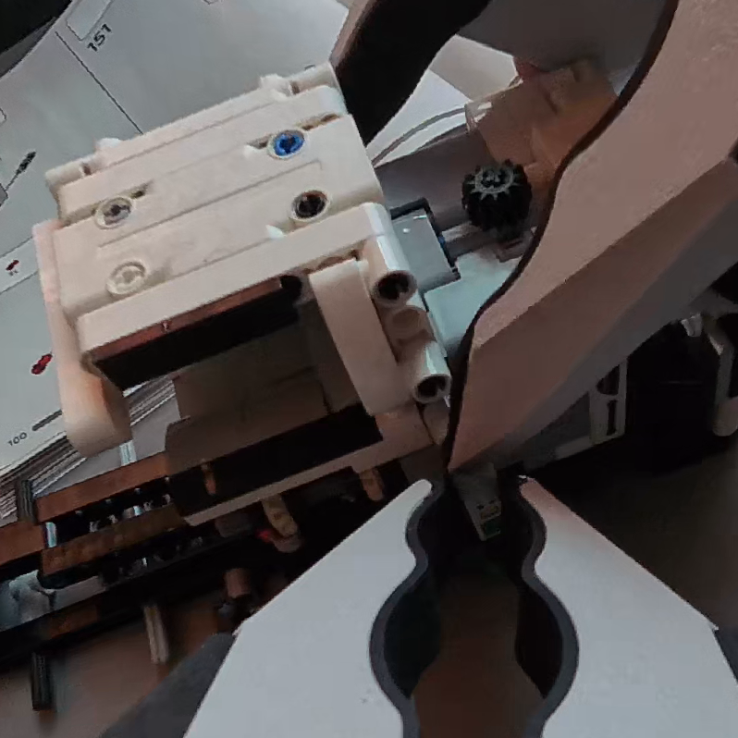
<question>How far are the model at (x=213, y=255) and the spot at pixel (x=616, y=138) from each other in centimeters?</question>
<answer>6.6cm</answer>
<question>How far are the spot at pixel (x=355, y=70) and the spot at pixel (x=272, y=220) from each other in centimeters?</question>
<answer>4.7cm</answer>
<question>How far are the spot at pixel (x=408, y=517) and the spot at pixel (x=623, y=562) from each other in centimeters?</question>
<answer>3.5cm</answer>
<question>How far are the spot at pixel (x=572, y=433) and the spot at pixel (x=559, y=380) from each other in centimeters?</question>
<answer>5.4cm</answer>
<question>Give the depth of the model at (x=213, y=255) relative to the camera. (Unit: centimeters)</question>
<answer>13.6cm</answer>
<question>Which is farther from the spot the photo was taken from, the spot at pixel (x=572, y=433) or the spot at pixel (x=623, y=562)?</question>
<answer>the spot at pixel (x=572, y=433)</answer>
